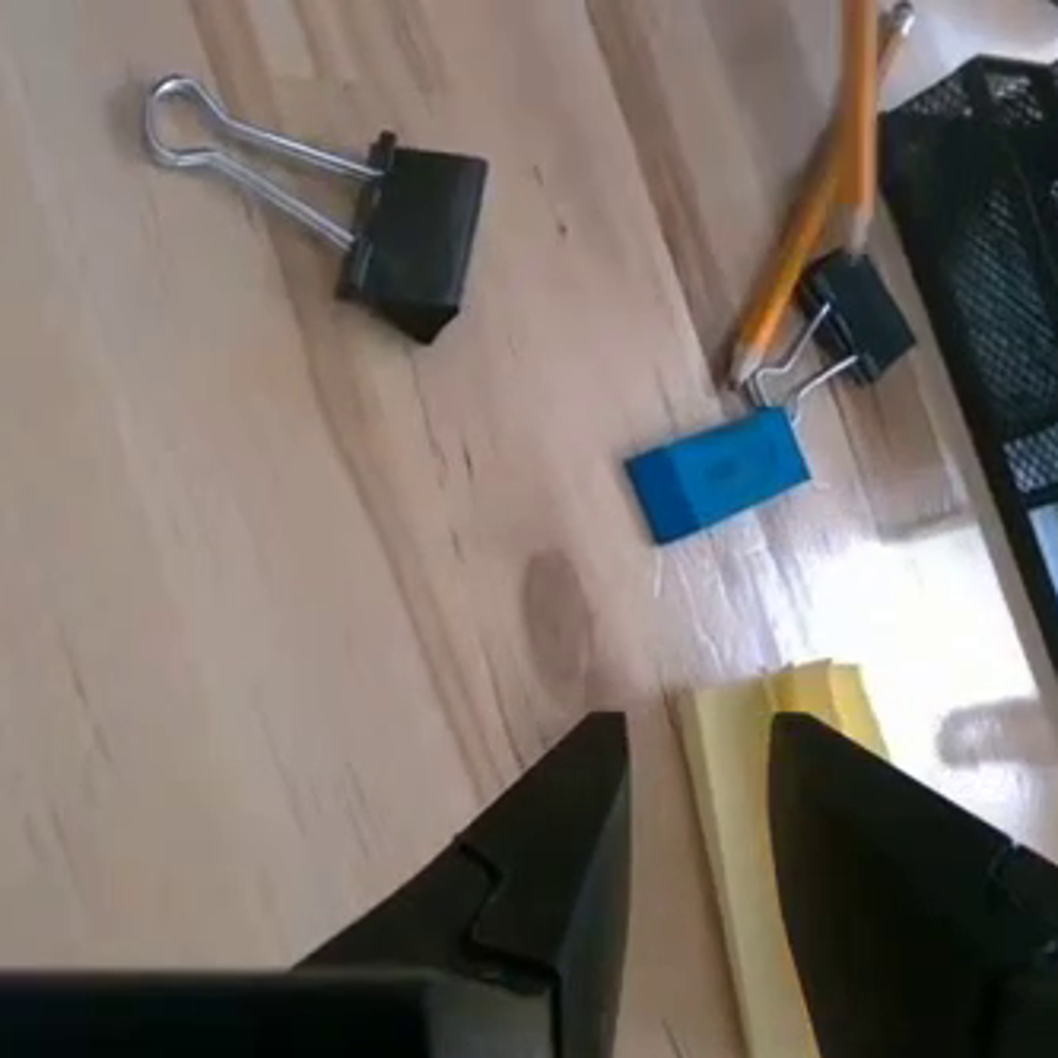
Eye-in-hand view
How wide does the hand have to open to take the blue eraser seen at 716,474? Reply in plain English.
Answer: A grasp on the blue eraser seen at 716,474 requires a jaw opening of about 2.0cm.
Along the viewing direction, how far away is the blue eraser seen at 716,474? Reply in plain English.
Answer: From the viewpoint of this photo, the blue eraser seen at 716,474 is 22.0cm away.
